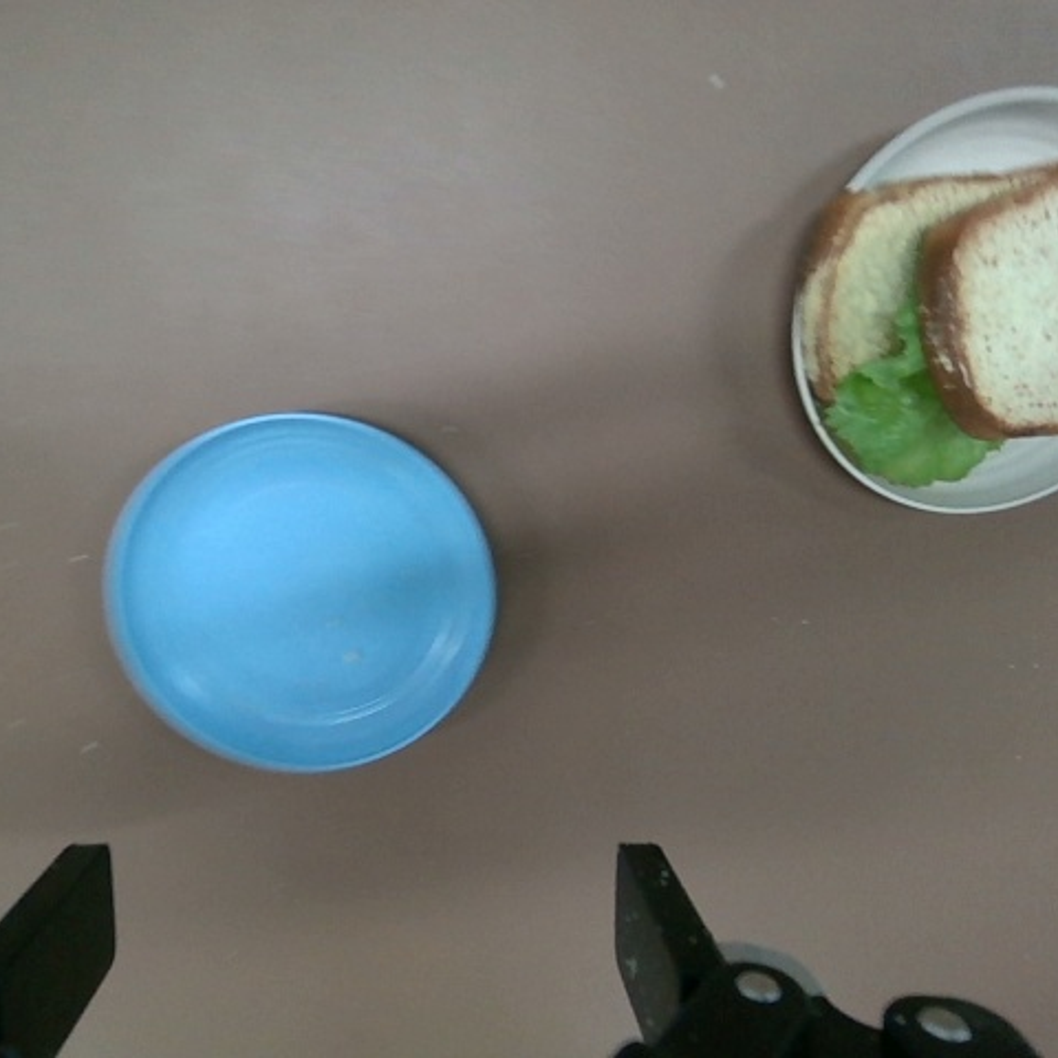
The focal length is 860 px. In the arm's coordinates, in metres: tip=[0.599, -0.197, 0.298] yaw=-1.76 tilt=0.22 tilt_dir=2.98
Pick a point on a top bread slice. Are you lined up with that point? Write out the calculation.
Top bread slice: at (1019, 274)
Where the gripper would land: (395, 484)
Error right in the image ~ 0.273 m
Error up in the image ~ 0.100 m
Image right, in the arm's axes = (cos(yaw), sin(yaw)) = (cos(-1.76), sin(-1.76)) = (-0.188, -0.982)
Image up, in the arm's axes = (-sin(yaw), cos(yaw)) = (0.982, -0.188)
Move = error right * image right + error up * image up = 0.273 * (-0.188, -0.982) + 0.100 * (0.982, -0.188) = (0.047, -0.287) m
Target = tip + move = (0.599, -0.197) + (0.047, -0.287) = (0.646, -0.484) m
Distance to move = sqrt(0.047**2 + (-0.287)**2) = 0.291 m
Lined up (within 0.02 m)? 0.291 >= 0.02, so no
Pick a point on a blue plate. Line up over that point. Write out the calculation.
Blue plate: at (305, 589)
Where the gripper would land: (395, 484)
Error right in the image ~ -0.052 m
Error up in the image ~ -0.059 m
Image right, in the arm's axes = (cos(yaw), sin(yaw)) = (cos(-1.76), sin(-1.76)) = (-0.188, -0.982)
Image up, in the arm's axes = (-sin(yaw), cos(yaw)) = (0.982, -0.188)
Move = error right * image right + error up * image up = -0.052 * (-0.188, -0.982) + (-0.059) * (0.982, -0.188) = (-0.048, 0.062) m
Target = tip + move = (0.599, -0.197) + (-0.048, 0.062) = (0.551, -0.135) m
Distance to move = sqrt((-0.048)**2 + 0.062**2) = 0.078 m
Already lined up (within 0.02 m)? 0.078 >= 0.02, so no
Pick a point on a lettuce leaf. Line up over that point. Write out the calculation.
Lettuce leaf: at (887, 417)
Where the gripper would land: (395, 484)
Error right in the image ~ 0.241 m
Error up in the image ~ 0.033 m
Image right, in the arm's axes = (cos(yaw), sin(yaw)) = (cos(-1.76), sin(-1.76)) = (-0.188, -0.982)
Image up, in the arm's axes = (-sin(yaw), cos(yaw)) = (0.982, -0.188)
Move = error right * image right + error up * image up = 0.241 * (-0.188, -0.982) + 0.033 * (0.982, -0.188) = (-0.013, -0.243) m
Target = tip + move = (0.599, -0.197) + (-0.013, -0.243) = (0.586, -0.440) m
Distance to move = sqrt((-0.013)**2 + (-0.243)**2) = 0.243 m
Already lined up (within 0.02 m)? 0.243 >= 0.02, so no
